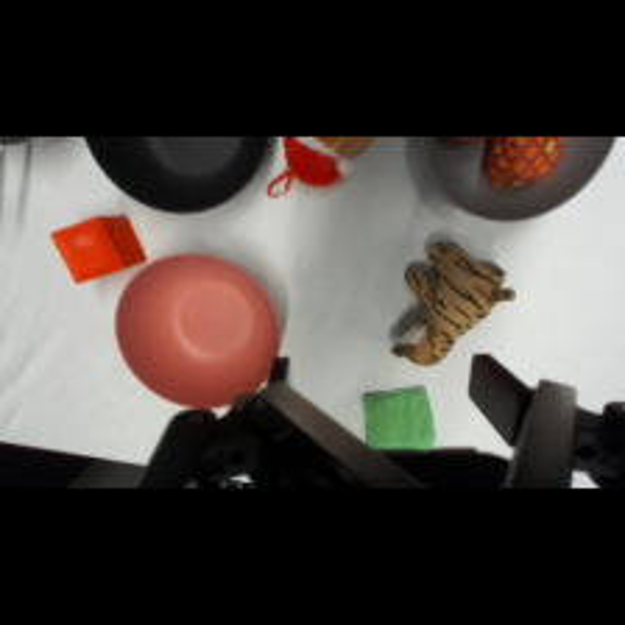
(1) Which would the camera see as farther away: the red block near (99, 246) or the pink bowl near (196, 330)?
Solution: The pink bowl
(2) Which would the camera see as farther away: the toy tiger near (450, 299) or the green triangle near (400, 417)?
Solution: The green triangle
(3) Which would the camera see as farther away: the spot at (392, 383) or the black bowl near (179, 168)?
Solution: The spot at (392, 383)
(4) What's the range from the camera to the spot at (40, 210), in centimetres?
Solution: 38.3 centimetres
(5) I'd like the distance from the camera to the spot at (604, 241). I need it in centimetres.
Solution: 38.2 centimetres
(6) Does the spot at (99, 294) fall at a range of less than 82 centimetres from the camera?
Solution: Yes
